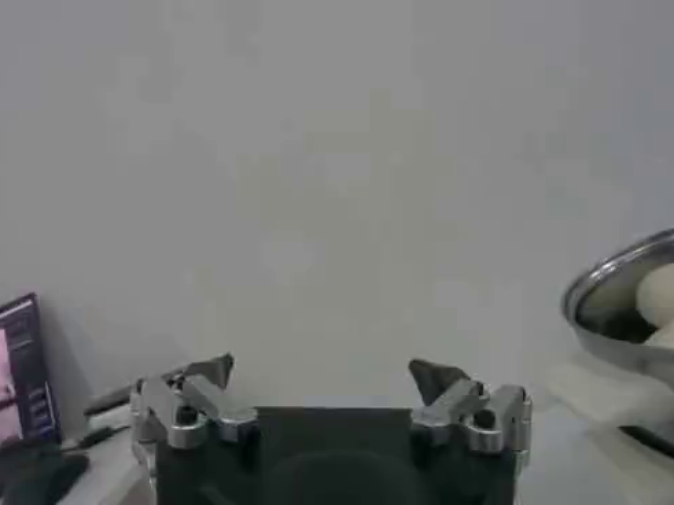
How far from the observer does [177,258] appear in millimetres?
711

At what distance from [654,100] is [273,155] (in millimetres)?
488

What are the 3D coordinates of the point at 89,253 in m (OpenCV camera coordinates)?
(-0.416, 0.001, 0.728)

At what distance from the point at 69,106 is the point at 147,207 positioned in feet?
0.699

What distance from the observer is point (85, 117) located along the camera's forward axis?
703 mm

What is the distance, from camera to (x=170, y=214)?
27.70 inches

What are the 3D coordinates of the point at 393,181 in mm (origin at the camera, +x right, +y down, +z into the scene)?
(78, -100, 649)

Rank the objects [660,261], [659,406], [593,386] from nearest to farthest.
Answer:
[659,406], [593,386], [660,261]

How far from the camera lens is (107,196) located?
71.4 centimetres

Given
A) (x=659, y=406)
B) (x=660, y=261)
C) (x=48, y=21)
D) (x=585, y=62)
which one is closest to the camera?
(x=659, y=406)

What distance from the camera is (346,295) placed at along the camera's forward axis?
2.232ft

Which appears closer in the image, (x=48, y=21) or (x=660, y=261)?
(x=660, y=261)

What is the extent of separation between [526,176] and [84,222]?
0.682m

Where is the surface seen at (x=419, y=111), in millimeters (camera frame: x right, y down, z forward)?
(111, -193, 631)

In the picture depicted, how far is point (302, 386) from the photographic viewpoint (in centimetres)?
70.7

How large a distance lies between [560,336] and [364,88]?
437 millimetres

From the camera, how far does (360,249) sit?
66.9 centimetres

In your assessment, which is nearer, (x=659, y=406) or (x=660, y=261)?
(x=659, y=406)

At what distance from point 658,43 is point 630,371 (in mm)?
470

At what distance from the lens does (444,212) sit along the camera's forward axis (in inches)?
25.38

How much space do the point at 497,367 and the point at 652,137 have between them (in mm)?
351

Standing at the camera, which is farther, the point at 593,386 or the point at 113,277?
the point at 113,277

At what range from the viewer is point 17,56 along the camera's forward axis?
70.5 cm
